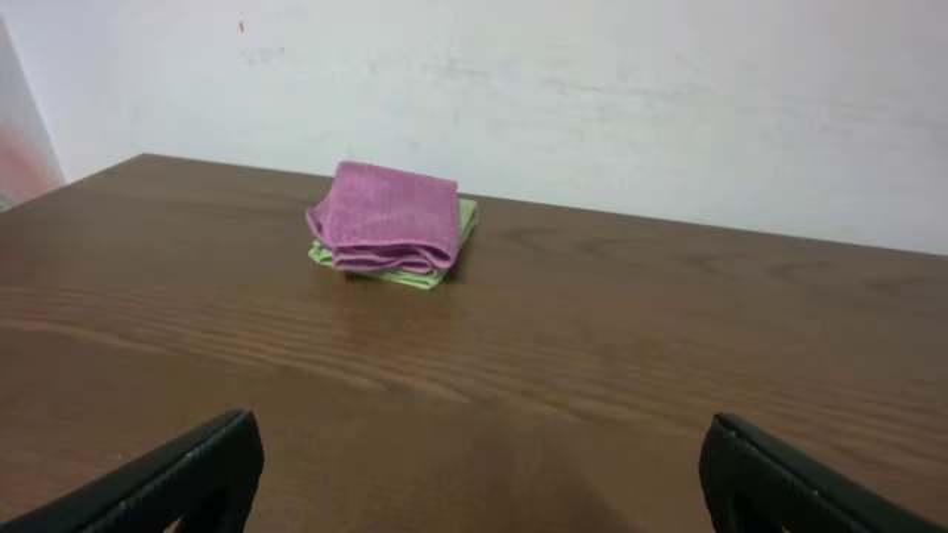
the purple cloth located at (382, 219) depth along approach from the gripper tips = 32.5 centimeters.
the yellow-green cloth located at (419, 280) depth along approach from the gripper tips = 31.7 centimeters.
the purple cloth located at (382, 219) side-to-side offset from the gripper axis = 8.3 centimeters to the left.
